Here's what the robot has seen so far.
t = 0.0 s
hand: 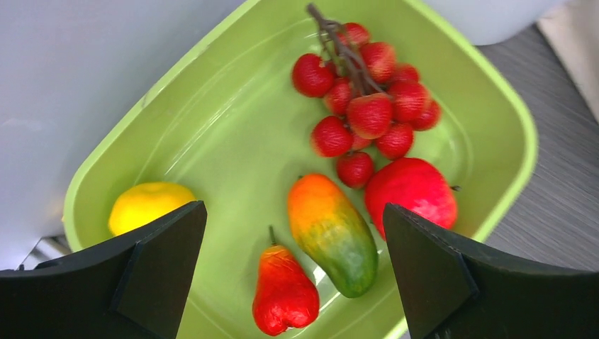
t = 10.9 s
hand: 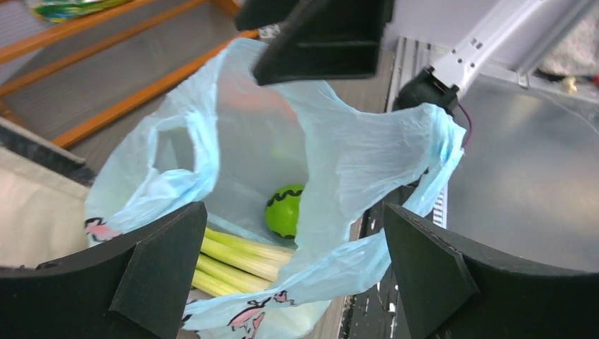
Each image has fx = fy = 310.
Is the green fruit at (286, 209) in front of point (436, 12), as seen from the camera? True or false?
True
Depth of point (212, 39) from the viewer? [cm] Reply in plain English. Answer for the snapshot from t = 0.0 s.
The distance from the camera to point (212, 39) comes out to 26.1 cm.
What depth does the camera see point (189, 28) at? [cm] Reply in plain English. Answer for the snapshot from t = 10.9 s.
Measured from the camera, point (189, 28) is 68.5 cm away.
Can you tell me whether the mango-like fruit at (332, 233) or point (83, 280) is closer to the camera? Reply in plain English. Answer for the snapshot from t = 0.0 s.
Looking at the mango-like fruit at (332, 233) and point (83, 280), what sits nearer the lens is point (83, 280).
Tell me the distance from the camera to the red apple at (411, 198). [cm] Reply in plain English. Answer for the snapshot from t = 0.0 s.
The red apple at (411, 198) sits 25.0 cm from the camera.
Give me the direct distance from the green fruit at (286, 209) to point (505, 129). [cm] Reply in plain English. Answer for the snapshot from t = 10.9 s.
The distance from the green fruit at (286, 209) to point (505, 129) is 50.9 cm.
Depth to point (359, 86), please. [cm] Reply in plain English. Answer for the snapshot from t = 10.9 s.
Seen from the camera, point (359, 86) lies at a depth of 65.3 cm.
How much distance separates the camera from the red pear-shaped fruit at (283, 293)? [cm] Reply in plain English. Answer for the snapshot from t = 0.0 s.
Along the camera's viewing axis, the red pear-shaped fruit at (283, 293) is 25.8 cm out.
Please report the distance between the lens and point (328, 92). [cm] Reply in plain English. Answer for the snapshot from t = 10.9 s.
The distance between the lens and point (328, 92) is 30.6 cm.
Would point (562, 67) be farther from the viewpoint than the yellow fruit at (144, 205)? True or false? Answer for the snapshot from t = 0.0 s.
True
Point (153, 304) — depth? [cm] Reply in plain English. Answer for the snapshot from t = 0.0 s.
Point (153, 304) is at a depth of 9.6 cm.
